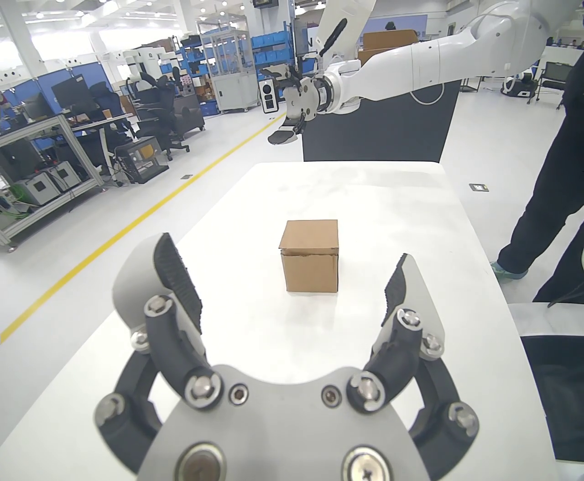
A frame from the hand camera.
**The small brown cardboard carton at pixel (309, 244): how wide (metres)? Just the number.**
0.080

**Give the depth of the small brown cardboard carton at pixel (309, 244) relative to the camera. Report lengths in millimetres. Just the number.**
302

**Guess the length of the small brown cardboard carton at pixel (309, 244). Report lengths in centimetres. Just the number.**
11.3

